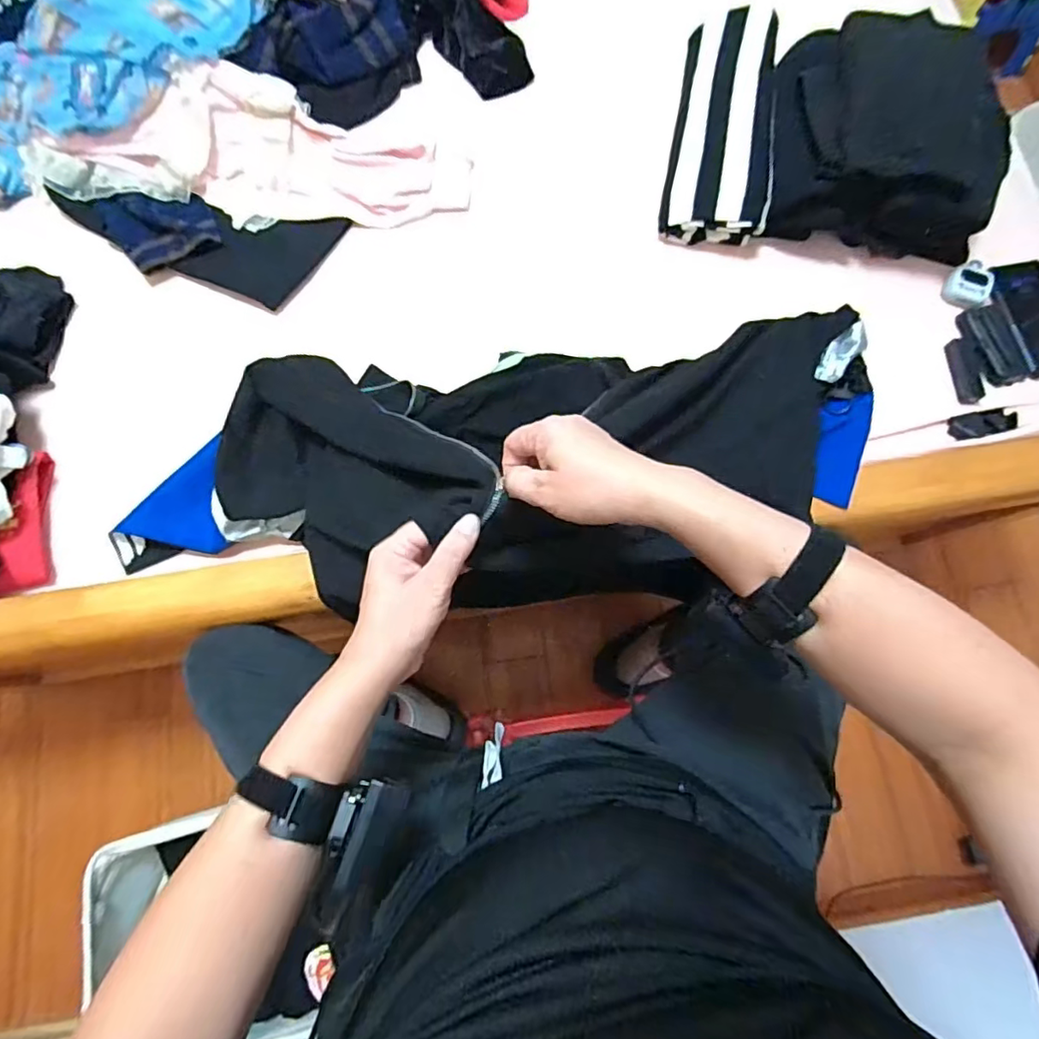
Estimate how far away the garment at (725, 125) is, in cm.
77.8
